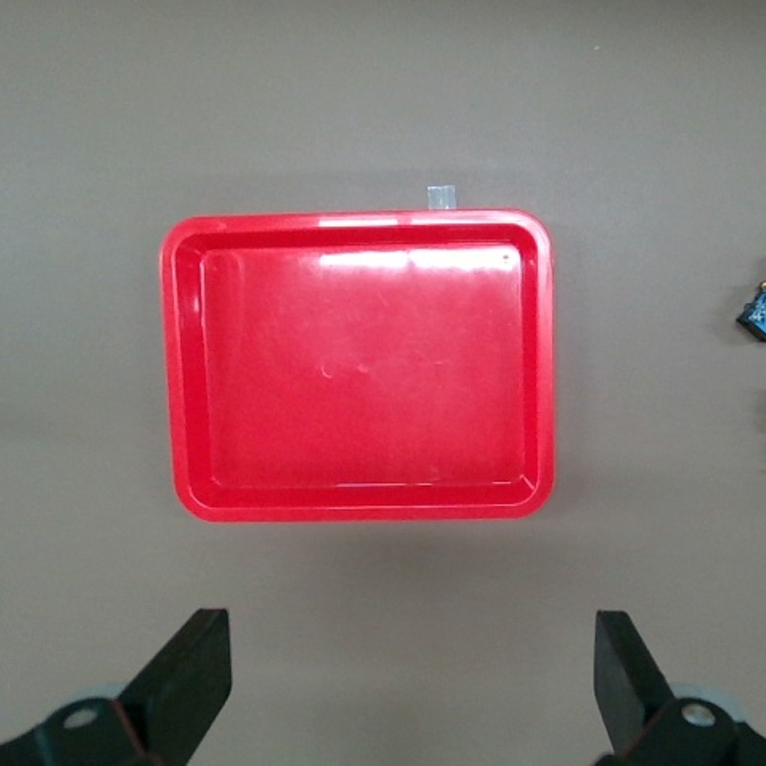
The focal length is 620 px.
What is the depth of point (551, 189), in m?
0.536
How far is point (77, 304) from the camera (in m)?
0.553
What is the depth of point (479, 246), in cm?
54.2
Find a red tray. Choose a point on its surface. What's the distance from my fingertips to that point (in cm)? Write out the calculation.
Where the fingertips would meet: at (414, 623), depth ≈ 16.4 cm
Red tray: at (361, 366), depth ≈ 55.4 cm
Ahead = object depth - fingertip depth = 55.4 - 16.4 = 39.0 cm
Right of the fingertips ≈ -7.2 cm
Down from the fingertips ≈ -8.3 cm
Distance = sqrt(ahead^2 + right^2 + down^2) = sqrt(39.0^2 + (-7.2)^2 + (-8.3)^2) = 40.5 cm
